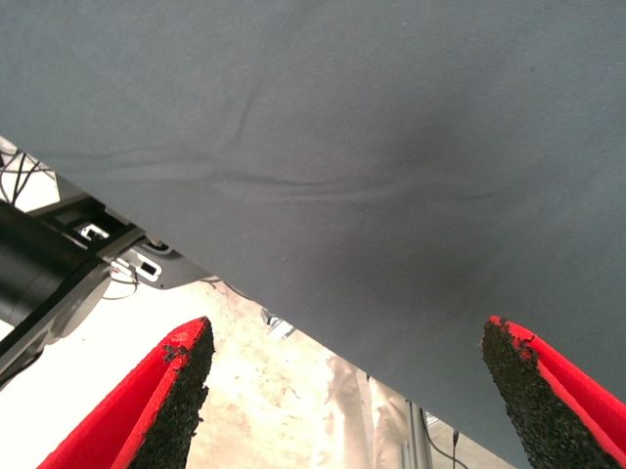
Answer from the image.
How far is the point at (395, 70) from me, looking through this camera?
163 millimeters from the camera.
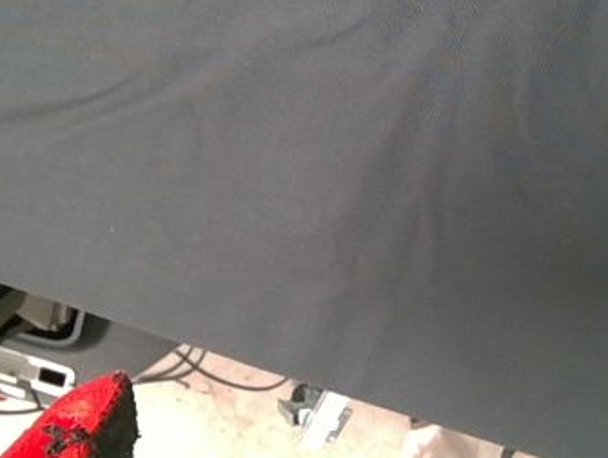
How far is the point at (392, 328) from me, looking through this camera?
263 millimeters from the camera.
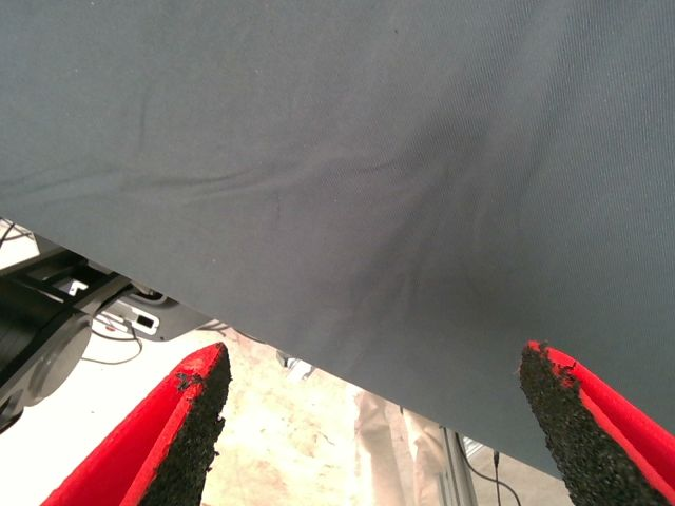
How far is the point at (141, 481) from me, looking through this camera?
61 millimeters from the camera.
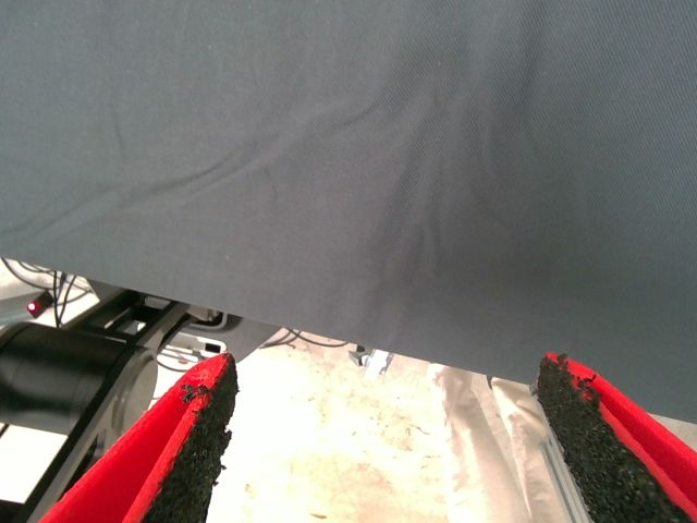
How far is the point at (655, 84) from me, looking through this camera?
178 millimeters from the camera.
